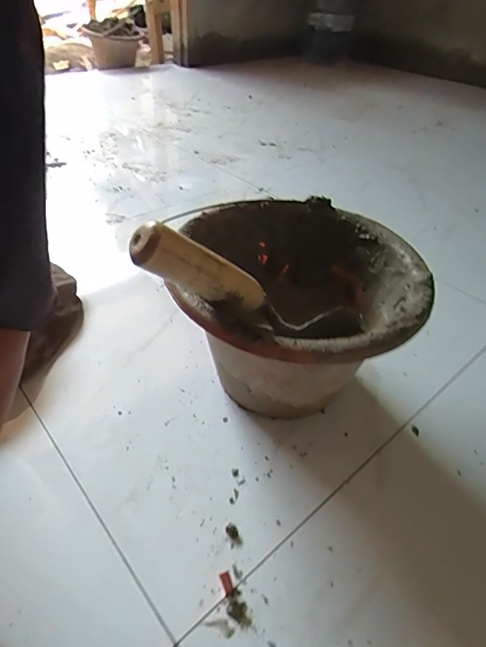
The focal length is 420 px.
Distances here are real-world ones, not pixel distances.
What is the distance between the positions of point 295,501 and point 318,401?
0.322ft

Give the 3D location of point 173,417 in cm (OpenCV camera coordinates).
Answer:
(-7.6, 10.3, 45.7)

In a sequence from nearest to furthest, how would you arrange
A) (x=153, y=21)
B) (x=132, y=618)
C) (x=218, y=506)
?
1. (x=132, y=618)
2. (x=218, y=506)
3. (x=153, y=21)

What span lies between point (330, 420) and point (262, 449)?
0.285ft

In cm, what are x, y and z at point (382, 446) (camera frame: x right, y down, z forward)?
(14.7, 13.0, 44.1)

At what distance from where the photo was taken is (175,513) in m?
0.378

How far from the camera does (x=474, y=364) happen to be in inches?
21.54

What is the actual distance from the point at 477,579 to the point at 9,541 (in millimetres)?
405

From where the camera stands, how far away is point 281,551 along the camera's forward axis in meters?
0.357

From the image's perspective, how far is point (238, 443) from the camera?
434 millimetres

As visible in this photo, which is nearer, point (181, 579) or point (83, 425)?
point (181, 579)

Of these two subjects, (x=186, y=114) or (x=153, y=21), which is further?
(x=153, y=21)

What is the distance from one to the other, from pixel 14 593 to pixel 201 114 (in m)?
1.412

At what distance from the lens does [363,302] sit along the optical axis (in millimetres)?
482

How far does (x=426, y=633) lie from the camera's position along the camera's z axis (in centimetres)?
31.9

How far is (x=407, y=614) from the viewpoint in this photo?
0.329 m

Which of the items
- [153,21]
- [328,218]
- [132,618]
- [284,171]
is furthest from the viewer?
[153,21]

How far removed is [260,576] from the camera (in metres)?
0.341

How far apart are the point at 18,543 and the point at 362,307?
0.410 m

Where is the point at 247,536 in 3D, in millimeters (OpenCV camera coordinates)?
(4, 186, 365)

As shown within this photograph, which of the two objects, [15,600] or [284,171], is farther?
[284,171]

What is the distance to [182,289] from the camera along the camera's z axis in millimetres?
355

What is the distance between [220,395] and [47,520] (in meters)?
0.206
